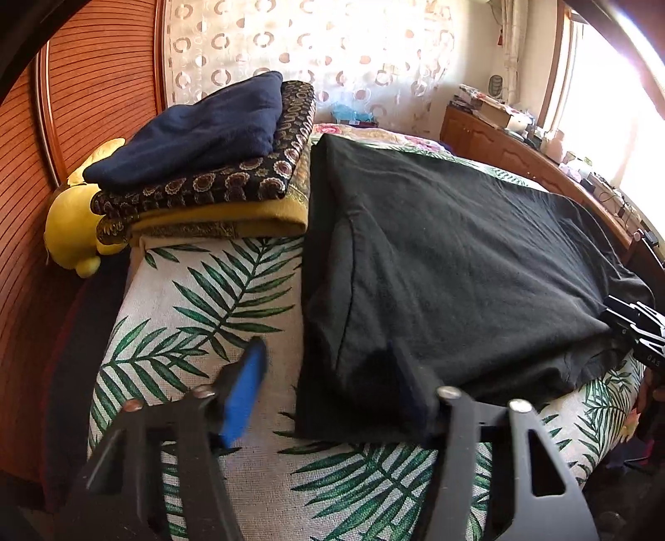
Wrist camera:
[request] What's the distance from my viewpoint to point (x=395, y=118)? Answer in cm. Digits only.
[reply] 165
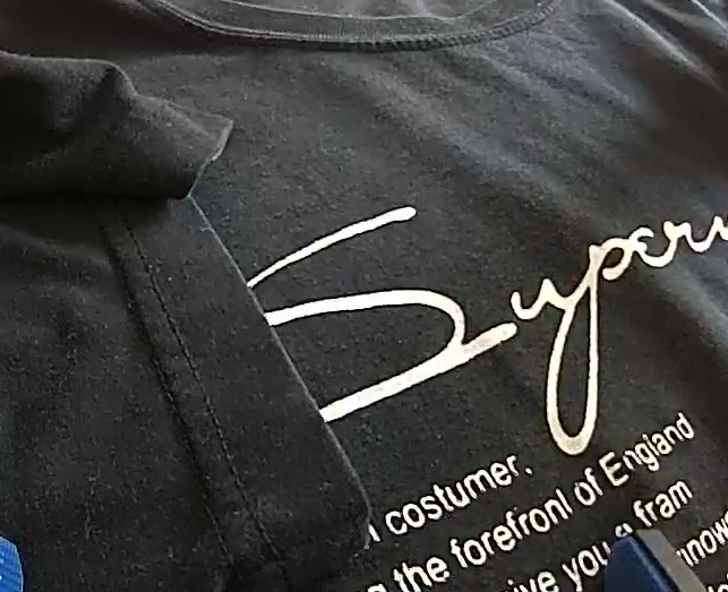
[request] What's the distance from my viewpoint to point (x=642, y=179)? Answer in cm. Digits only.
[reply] 17
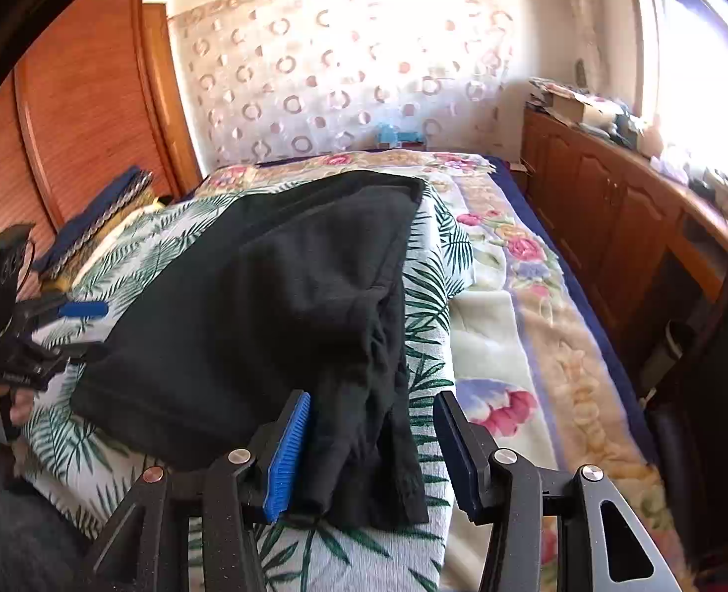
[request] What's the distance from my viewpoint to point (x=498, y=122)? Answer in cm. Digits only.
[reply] 178
